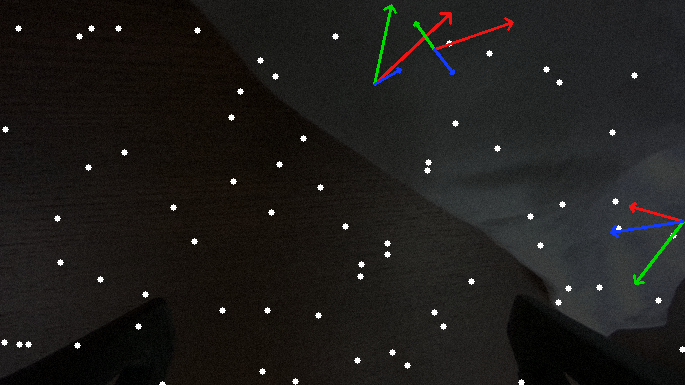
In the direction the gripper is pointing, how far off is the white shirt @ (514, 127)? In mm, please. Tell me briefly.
Estimated 70 millimetres.
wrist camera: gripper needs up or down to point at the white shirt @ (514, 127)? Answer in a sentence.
Move up in the image.
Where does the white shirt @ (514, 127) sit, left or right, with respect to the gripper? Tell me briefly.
Looks like right.
